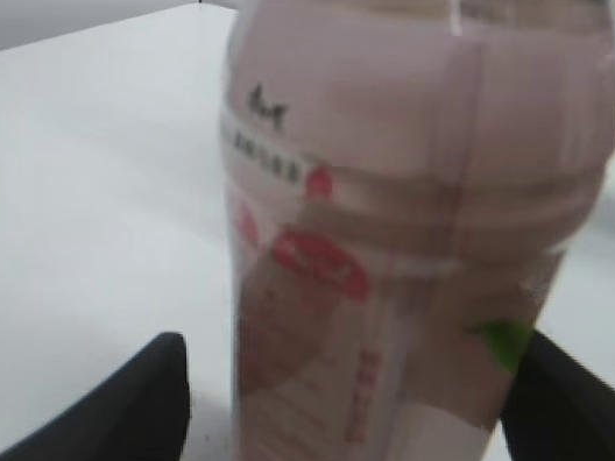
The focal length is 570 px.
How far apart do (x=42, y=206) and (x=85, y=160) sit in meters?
0.046

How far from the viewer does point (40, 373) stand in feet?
0.671

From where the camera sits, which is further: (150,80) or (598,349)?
(150,80)

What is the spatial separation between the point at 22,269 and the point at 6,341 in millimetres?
38

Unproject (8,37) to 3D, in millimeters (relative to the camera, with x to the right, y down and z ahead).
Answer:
(-242, -157, 475)

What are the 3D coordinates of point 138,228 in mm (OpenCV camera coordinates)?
(-79, -1, 271)

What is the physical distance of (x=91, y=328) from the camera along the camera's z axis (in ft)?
0.723

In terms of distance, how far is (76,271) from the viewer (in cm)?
24.4

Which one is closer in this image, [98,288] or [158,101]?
[98,288]

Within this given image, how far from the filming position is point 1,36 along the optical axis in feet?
1.544

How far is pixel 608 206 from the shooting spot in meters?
0.317

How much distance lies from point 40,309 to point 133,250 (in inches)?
1.78

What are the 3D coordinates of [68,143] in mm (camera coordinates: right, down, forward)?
(-132, -48, 323)

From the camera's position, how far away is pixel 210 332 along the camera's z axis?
224mm

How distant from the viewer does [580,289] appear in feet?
0.837

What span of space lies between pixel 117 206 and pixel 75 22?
30.9cm

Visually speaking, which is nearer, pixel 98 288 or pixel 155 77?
pixel 98 288

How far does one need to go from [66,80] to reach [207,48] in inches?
4.94

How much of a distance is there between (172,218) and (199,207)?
1.5 cm

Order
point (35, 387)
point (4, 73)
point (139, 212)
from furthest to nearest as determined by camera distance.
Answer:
point (4, 73) → point (139, 212) → point (35, 387)

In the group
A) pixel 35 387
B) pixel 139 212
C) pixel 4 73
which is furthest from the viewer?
pixel 4 73

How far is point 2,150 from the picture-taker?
0.310 m

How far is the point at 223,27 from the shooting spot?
518 mm
